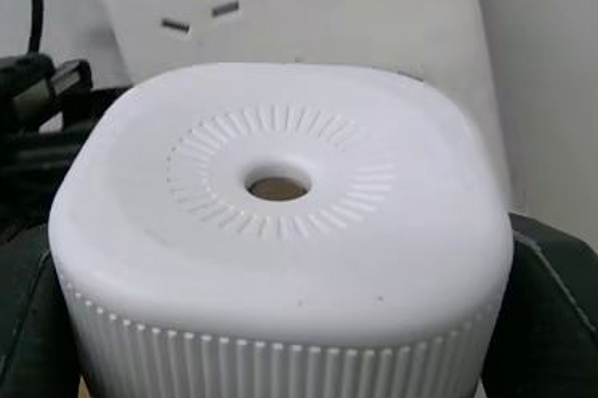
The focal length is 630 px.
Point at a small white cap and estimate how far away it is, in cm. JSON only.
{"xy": [284, 353], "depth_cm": 6.4}
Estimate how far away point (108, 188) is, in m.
0.080
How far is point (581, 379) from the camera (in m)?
0.066
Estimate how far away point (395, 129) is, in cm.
9.1
